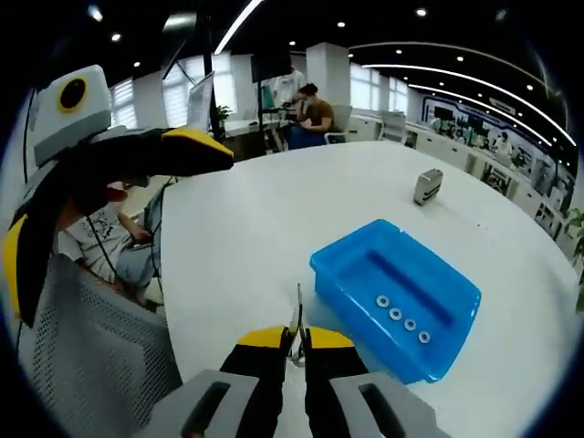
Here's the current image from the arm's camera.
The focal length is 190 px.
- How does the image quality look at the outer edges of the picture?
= Dark and distorted, fisheye-like
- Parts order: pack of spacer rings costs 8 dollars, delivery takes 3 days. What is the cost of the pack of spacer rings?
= 8 dollars
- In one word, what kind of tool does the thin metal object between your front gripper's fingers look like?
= Tweezers
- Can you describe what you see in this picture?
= A gripper with black and yellow fingers is over a white table with a blue tray holding small white rings, in an office where people are seated in the background.
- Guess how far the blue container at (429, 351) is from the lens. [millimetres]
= 135
